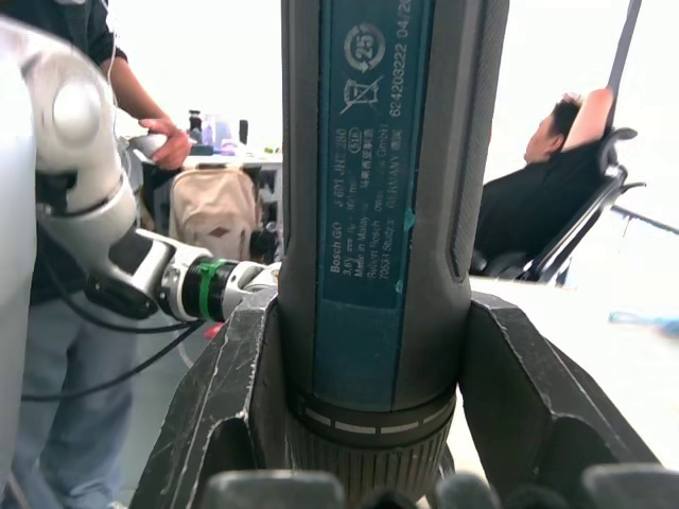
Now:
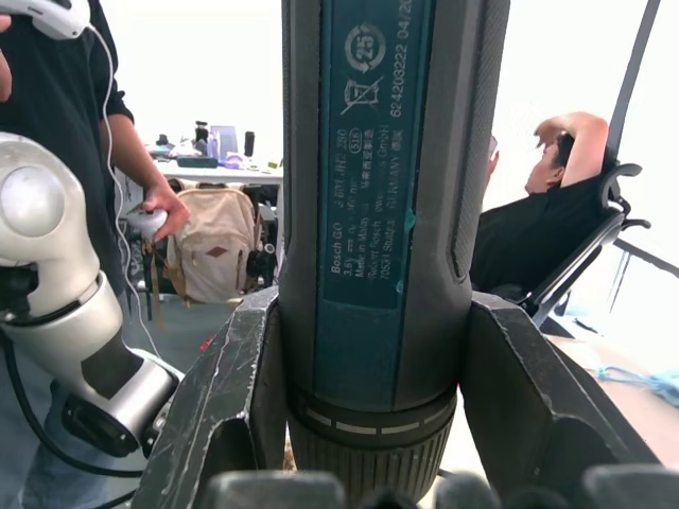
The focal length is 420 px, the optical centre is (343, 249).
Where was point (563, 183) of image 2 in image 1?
[563, 150]
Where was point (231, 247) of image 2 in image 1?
[233, 227]
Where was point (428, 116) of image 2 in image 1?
on the gripper
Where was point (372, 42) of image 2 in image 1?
moved
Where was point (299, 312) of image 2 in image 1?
on the gripper
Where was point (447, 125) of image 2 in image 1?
on the gripper
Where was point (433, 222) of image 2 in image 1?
on the gripper
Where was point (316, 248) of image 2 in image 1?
on the gripper
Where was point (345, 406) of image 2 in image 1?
on the gripper
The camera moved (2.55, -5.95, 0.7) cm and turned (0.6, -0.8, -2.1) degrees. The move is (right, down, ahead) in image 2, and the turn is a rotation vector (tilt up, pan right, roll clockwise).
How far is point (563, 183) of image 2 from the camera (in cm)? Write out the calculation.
In image 1: (563, 150)
Lens distortion: small
With the camera's turn undone = (563, 150) rotated by (-0.6, 0.8, 2.1) degrees = (573, 162)
Parallax in y = 162 − 183 = -21 px
Pixels from centre = 162 − 249 = -87 px
Depth = (focal length × move down − pixels from centre × move ahead) ÷ parallax = (420 × (-5.95) − (-87) × 0.7) ÷ (-21) = (-2499 − (-60.9)) ÷ (-21) = -2438.1 ÷ (-21) = 116.1 cm
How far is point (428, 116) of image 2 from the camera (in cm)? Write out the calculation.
In image 1: it moves with the camera, so can't triangulate
Depth by eye ≈ 6.0 cm
